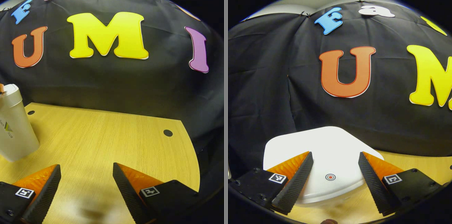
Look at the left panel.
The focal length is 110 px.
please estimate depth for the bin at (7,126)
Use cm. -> Roughly 23.3 cm.
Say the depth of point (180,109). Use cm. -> About 56.6 cm from the camera.
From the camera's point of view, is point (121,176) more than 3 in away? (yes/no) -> Yes
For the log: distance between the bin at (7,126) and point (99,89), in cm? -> The distance is about 46.0 cm.
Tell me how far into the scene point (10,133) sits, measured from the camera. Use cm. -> Estimated at 24.9 cm.
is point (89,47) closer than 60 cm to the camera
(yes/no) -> Yes
